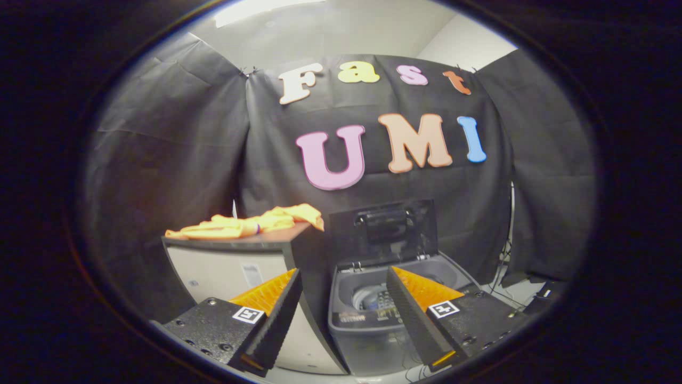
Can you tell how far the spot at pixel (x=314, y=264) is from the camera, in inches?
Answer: 14.0
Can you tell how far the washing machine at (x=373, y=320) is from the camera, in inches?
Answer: 10.7
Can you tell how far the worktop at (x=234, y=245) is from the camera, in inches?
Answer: 9.2
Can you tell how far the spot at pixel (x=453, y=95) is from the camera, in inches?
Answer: 27.1
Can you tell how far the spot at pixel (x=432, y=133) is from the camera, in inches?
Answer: 26.8
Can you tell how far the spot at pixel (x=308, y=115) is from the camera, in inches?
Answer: 27.9
